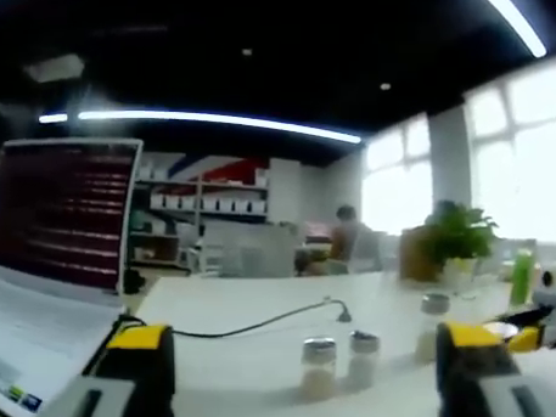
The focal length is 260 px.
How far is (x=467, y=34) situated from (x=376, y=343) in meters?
2.897

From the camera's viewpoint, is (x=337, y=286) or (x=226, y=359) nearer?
(x=226, y=359)

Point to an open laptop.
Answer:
(57, 225)

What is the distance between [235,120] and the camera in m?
3.564

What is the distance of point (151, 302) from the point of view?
665 millimetres

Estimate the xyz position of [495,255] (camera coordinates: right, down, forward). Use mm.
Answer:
(1126, 244, 948)

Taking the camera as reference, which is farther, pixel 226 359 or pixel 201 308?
pixel 201 308

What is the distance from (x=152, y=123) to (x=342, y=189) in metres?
4.022

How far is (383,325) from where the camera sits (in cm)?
55.4

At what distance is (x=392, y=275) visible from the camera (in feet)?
4.025

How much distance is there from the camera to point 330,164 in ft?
18.317

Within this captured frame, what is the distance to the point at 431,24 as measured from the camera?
1.502 m

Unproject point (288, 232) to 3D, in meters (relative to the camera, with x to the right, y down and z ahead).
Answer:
(0.071, 0.158, 1.656)

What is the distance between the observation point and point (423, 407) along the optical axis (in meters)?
0.216

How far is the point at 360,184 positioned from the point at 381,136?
3.152ft

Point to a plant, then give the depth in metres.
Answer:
[459,237], 0.860 metres

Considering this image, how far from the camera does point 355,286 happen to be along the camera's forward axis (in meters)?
1.026

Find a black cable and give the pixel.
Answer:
[211,336]

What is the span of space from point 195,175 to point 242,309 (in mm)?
4732

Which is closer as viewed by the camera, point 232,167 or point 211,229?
point 211,229
